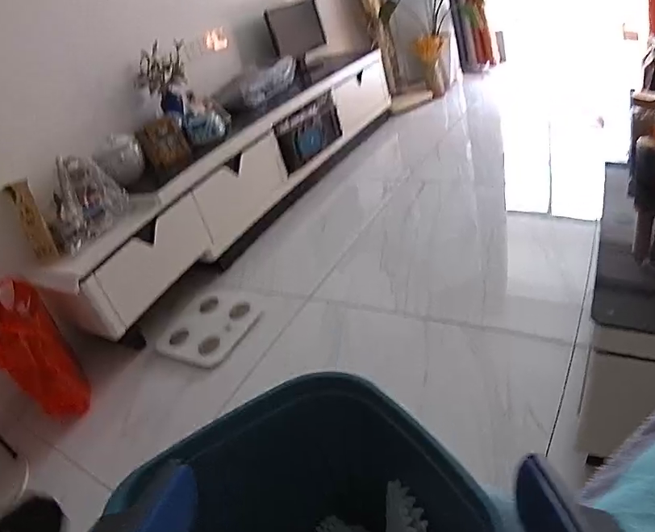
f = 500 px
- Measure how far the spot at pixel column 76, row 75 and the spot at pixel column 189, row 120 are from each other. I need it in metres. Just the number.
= 0.47
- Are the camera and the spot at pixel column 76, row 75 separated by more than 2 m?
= No.
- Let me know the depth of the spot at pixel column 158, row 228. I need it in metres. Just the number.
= 1.49
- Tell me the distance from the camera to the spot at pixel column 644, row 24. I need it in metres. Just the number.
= 2.52
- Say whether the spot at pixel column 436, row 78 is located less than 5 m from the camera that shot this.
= Yes.
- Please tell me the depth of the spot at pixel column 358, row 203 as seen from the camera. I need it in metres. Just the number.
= 1.95
